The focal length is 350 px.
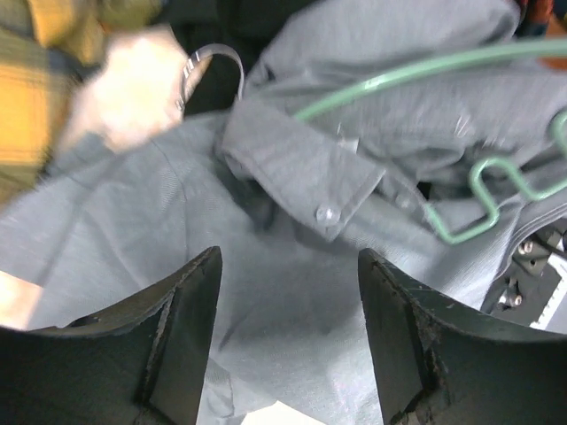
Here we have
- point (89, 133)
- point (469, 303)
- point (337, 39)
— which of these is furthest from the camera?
point (89, 133)

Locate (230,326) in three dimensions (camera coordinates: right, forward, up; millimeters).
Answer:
(-26, 158, -52)

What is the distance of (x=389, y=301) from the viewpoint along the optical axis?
4.02 inches

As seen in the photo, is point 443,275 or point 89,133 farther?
point 89,133

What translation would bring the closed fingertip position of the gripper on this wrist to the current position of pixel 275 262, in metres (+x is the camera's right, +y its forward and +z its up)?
(-0.007, 0.023, -0.005)

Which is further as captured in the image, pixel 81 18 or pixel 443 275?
pixel 81 18

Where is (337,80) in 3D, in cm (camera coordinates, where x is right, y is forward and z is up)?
(3.1, 21.4, 8.2)

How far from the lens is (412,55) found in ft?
0.668

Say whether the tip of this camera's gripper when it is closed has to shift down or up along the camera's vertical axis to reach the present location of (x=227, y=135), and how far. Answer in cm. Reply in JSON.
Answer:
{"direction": "up", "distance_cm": 6.6}

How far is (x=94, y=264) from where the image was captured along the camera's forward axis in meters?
0.189

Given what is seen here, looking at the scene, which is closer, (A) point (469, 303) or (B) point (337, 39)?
(A) point (469, 303)

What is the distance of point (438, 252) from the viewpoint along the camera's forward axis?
7.15 inches

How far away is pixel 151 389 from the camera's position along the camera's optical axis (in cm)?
7.6

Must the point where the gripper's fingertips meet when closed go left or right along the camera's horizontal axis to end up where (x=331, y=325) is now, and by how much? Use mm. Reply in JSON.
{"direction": "right", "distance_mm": 19}

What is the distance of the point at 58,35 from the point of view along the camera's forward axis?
20.0cm

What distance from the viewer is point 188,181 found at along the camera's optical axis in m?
0.189

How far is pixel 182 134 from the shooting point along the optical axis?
214 millimetres

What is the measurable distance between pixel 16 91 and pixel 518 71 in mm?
280

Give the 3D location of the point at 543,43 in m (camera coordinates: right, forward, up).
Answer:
(0.136, 0.182, 0.090)

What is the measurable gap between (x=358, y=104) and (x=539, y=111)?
3.73 inches

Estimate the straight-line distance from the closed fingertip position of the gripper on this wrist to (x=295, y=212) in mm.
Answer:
27

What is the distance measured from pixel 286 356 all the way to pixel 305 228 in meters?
0.061

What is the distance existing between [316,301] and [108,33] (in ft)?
0.726

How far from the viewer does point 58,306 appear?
0.652 ft

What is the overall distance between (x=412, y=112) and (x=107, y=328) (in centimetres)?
18.9

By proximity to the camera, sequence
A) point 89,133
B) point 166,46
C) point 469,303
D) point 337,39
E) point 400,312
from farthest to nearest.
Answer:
point 166,46, point 89,133, point 337,39, point 469,303, point 400,312

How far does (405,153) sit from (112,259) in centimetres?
17.5
